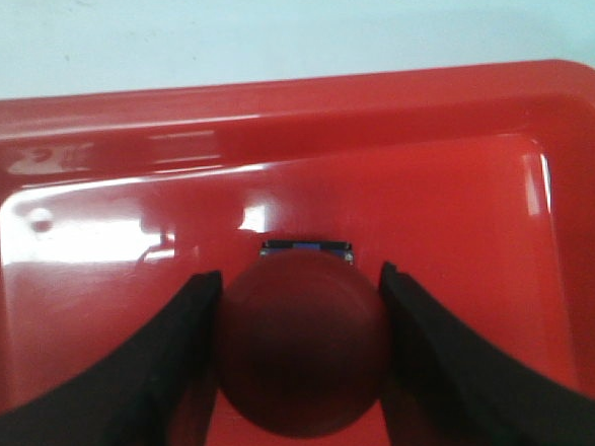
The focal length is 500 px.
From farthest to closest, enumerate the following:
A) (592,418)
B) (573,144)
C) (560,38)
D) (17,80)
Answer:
(560,38)
(573,144)
(17,80)
(592,418)

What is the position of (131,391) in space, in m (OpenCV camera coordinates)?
(-0.023, 0.023, 0.070)

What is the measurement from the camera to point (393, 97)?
0.176 m

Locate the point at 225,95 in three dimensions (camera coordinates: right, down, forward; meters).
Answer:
(-0.024, -0.043, 0.164)

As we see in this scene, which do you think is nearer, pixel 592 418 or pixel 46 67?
pixel 592 418

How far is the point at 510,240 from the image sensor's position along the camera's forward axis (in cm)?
21.8

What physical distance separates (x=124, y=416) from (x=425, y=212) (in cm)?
16.7

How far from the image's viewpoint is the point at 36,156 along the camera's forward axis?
163mm

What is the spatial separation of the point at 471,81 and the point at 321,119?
0.193 feet

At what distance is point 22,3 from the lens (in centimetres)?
18.1

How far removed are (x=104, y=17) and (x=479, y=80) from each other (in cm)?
14.4

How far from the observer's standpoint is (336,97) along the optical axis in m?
0.172

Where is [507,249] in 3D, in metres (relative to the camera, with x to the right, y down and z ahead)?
(0.091, 0.012, 0.218)

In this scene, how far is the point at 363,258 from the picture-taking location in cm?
20.5

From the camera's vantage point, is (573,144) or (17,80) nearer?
(17,80)

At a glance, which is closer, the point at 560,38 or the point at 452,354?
the point at 452,354

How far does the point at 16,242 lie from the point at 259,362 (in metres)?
0.123

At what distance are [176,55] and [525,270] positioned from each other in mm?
172

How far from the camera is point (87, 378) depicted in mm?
75

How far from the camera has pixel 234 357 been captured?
0.331 ft

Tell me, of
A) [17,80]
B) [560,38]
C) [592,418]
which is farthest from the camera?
[560,38]

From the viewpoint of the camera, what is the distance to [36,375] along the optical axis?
0.180m

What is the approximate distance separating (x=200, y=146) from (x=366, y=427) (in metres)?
0.127
